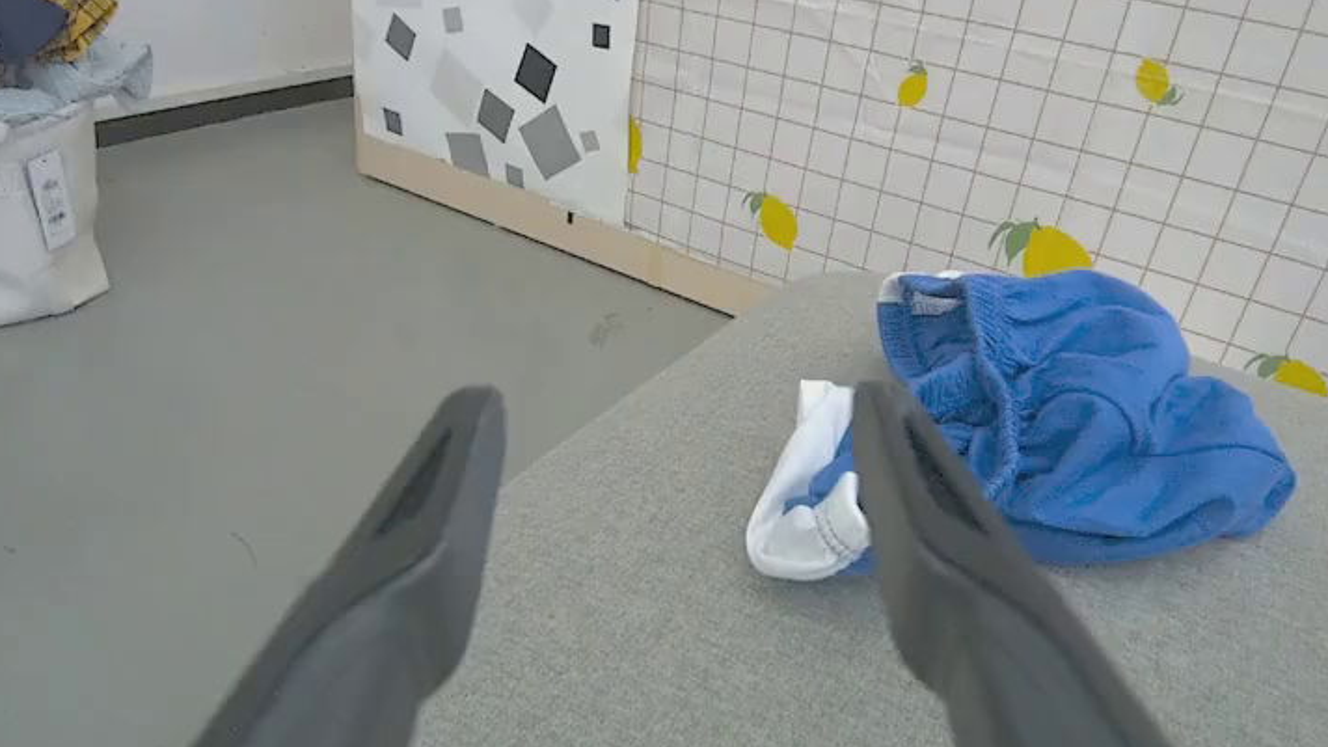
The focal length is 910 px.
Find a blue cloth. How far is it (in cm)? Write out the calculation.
Position in the image: (1120, 449)
Edge pixels: (988, 274), (1190, 544)
Size in pixels = sqrt((1190 - 988)**2 + (544 - 274)**2) = 337 px
Real size ~ 12.0 cm
Distance = focal length * real size / size in pixels = 910 * 12.0 / 337 = 32.4 cm
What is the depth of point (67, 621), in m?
0.752
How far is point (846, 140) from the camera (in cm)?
107.5
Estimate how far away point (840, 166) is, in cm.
109.3
